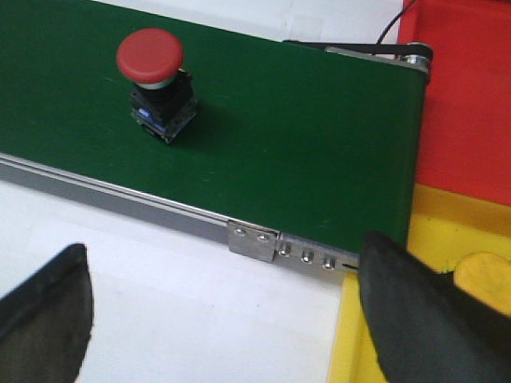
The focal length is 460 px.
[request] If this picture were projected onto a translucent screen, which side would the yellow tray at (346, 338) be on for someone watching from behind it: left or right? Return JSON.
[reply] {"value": "left"}
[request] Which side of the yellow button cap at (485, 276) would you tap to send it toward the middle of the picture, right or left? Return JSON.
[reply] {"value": "right"}
